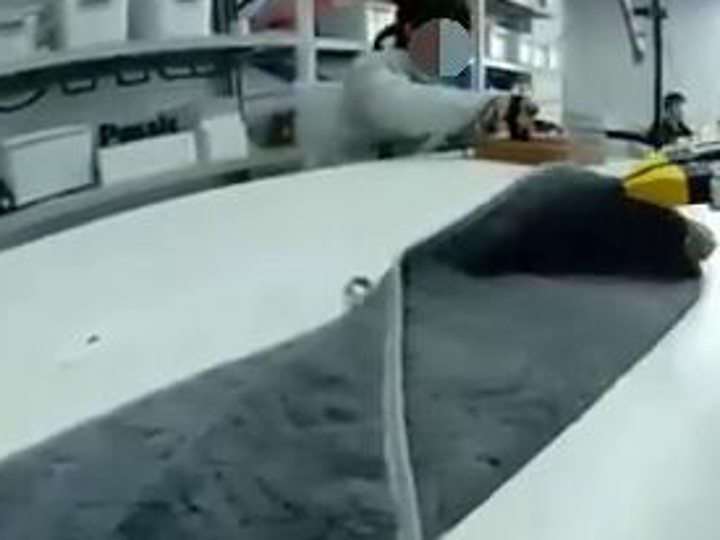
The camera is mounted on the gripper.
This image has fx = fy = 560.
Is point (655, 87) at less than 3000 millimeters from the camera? yes
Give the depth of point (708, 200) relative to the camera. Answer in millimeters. About 353 millimeters from the camera.
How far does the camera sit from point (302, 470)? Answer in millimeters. Roughly 191 millimeters.
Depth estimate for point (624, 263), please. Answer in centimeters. 41.7 centimeters.
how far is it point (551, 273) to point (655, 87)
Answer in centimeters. I get 199.6 centimeters.
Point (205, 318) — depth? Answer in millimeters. Point (205, 318) sits about 390 millimeters away.
